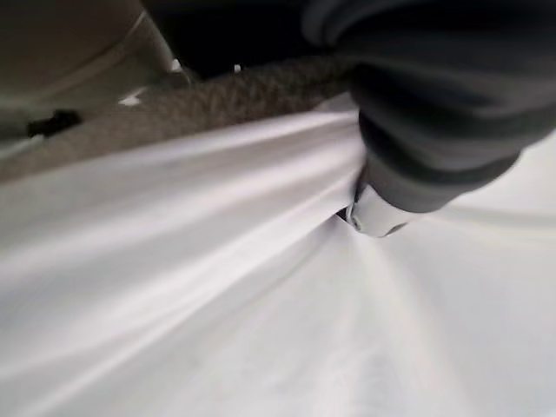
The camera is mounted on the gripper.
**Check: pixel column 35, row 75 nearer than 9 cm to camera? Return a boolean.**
False

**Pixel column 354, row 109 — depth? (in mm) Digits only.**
75

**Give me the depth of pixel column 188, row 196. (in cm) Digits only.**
9.0

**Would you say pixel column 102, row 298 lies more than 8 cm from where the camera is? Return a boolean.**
True

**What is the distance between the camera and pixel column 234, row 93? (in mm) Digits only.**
78

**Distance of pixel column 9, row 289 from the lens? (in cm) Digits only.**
7.8

